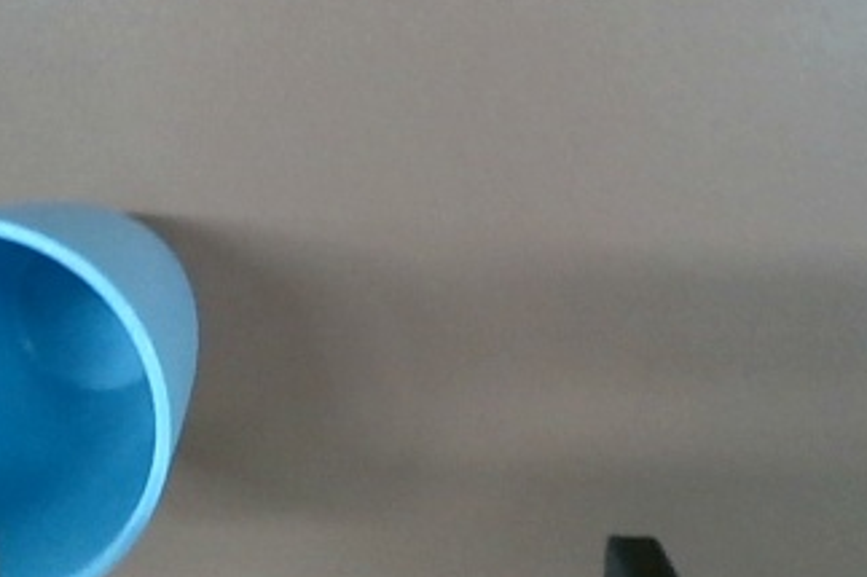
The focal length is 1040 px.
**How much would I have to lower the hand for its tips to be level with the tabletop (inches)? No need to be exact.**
Approx. 5 in.

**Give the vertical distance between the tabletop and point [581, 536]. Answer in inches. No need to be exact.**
Approx. 0 in.

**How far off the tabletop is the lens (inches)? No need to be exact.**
Approx. 12 in.

